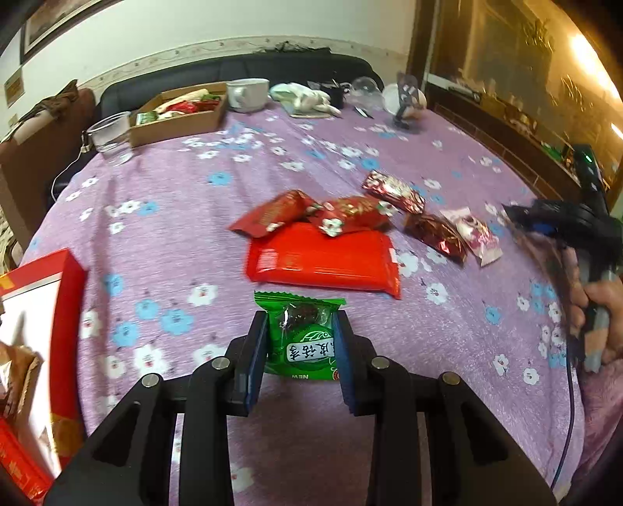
Input: In three-dimensional space, how far apart are the surface at column 422, row 315 and the surface at column 139, row 190?
Output: Close to 30.5 centimeters.
Input: Where along the depth axis is the surface at column 314, row 334, counting from the camera?
Output: About 10.4 centimeters from the camera.
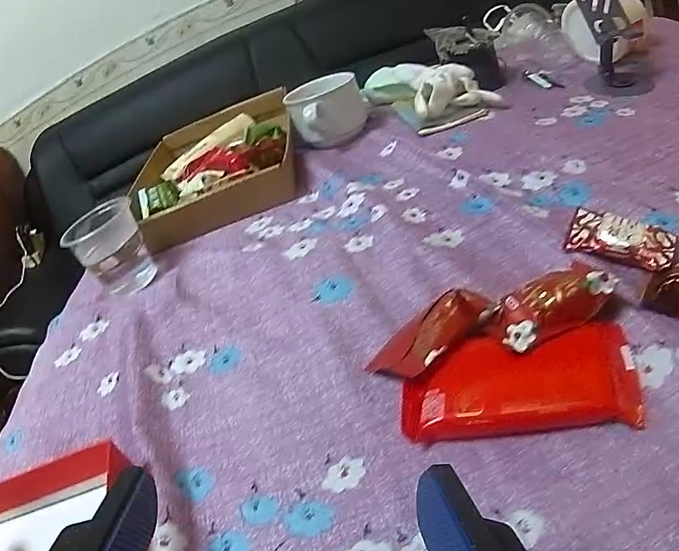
Input: In three-dimensional space, how far apart are the surface at column 349, row 167 and the surface at column 325, row 480?
Output: Close to 33.6 centimeters.
Input: Where along the depth axis is the surface at column 232, row 126, counting from the camera?
Output: About 66.2 centimeters from the camera.
